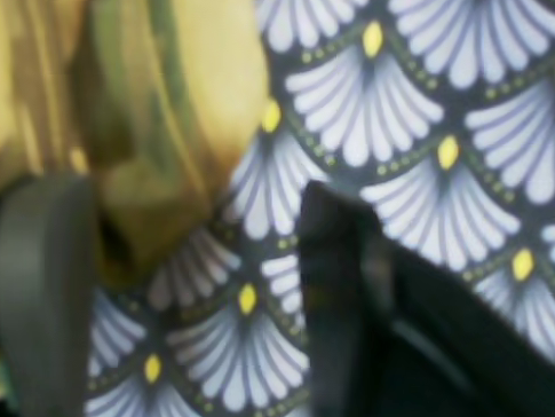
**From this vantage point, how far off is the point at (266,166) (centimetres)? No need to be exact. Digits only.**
14

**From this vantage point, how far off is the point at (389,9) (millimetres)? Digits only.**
139

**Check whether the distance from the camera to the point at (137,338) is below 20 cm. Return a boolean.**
true

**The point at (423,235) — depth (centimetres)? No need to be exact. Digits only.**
14

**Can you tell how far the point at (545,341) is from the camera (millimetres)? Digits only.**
148

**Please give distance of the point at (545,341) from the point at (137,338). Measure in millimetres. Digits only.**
91

